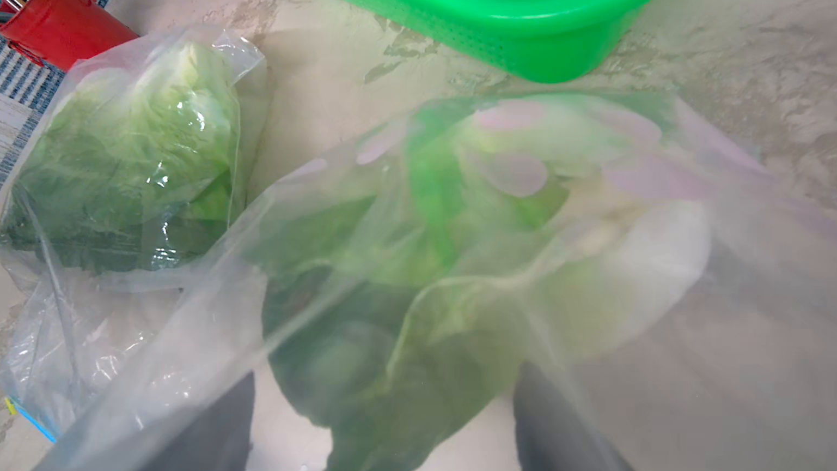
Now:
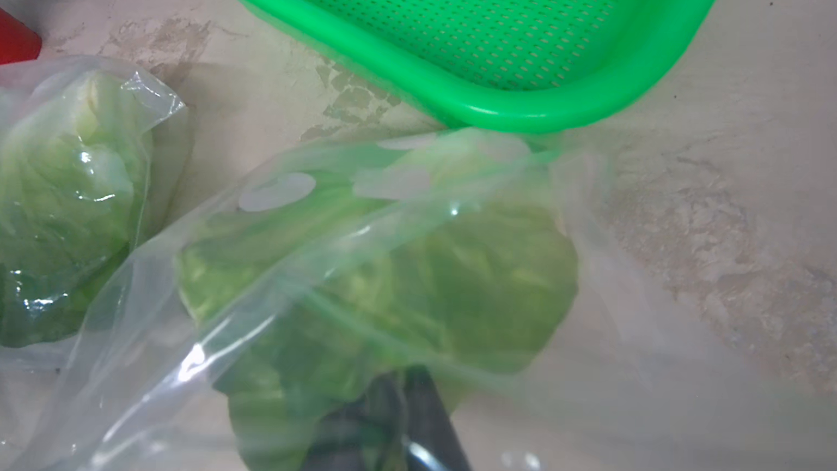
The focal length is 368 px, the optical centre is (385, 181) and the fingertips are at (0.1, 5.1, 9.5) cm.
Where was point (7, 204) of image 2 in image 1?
[139, 137]
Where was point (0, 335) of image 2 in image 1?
[142, 237]
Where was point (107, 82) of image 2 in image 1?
[201, 43]
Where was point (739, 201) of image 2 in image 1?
out of view
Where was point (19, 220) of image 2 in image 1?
[149, 148]
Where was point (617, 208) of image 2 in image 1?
[691, 88]
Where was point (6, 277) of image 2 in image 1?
[144, 191]
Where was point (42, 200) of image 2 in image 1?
[163, 135]
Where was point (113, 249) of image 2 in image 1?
[219, 171]
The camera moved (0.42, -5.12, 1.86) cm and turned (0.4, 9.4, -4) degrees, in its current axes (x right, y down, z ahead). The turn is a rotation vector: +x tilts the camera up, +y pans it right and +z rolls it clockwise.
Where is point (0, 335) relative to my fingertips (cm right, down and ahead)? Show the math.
Same point in image 1: (142, 237)
Lens distortion: small
Corrected for the turn = (142, 237) rotated by (-0.4, -9.4, 4) degrees = (39, 226)
Disparity in y = 226 - 335 = -109 px
Pixels from centre = 226 - 181 = 45 px
Depth = (focal length * move down - pixels from centre * move ahead) / disparity = (368 * (-5.12) - 45 * 1.86) / (-109) = (-1884.16 - 83.7) / (-109) = -1967.86 / (-109) = 18.1 cm
Right of the camera ≈ -19.0 cm
Down from the camera ≈ 7.1 cm
From the fingertips = (right, down, depth) - fingertips = (-19.0, 7.1, 18.1) - (0.1, 5.1, 9.5) = (-19.1, 2.0, 8.6) cm
Would closing now pinch that exact spot? no
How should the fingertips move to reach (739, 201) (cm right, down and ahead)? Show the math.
Same point in image 1: out of view, so can't triangulate
Estimated depth ≈ 20.2 cm
Right of the camera ≈ 19.6 cm
Down from the camera ≈ 1.0 cm
From the fingertips = (right, down, depth) - fingertips = (19.6, 1.0, 20.2) - (0.1, 5.1, 9.5) = (19.5, -4.1, 10.7) cm
Would closing now pinch that exact spot? no
